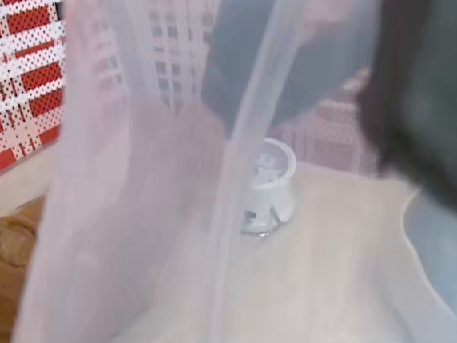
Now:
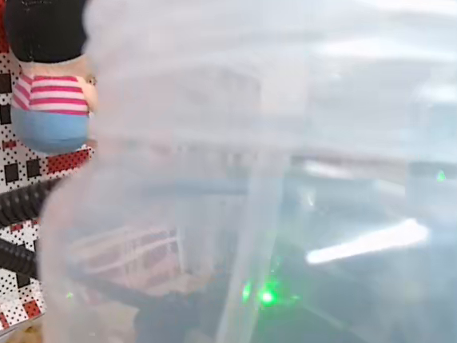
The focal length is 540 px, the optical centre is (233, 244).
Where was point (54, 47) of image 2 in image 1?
out of view
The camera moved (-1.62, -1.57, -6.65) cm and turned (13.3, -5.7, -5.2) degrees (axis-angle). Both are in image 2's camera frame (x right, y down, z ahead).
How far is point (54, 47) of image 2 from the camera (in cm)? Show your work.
Match in image 1: out of view, so can't triangulate
Depth ~ 57.0 cm
